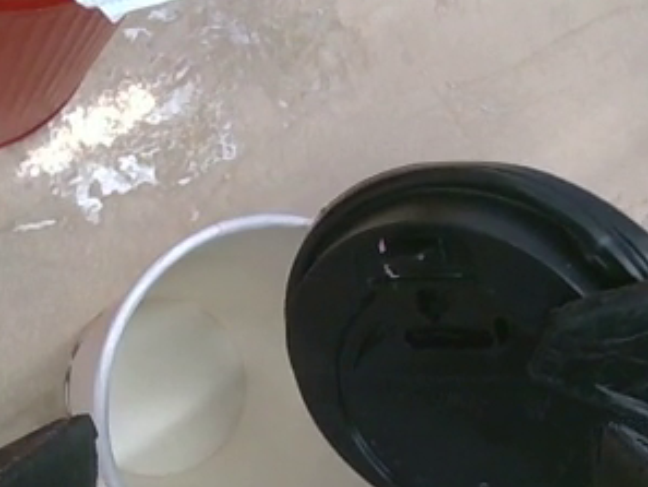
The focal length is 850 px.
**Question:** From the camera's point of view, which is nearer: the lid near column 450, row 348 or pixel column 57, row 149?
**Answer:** the lid near column 450, row 348

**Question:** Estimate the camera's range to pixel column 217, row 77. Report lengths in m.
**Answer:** about 0.324 m

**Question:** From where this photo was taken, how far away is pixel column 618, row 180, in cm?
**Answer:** about 41.3 cm

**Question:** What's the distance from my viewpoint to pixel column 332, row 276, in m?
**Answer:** about 0.170 m

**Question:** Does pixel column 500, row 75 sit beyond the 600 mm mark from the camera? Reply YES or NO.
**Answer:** NO

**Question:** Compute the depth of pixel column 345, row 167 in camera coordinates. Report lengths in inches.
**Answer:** about 13.5 in

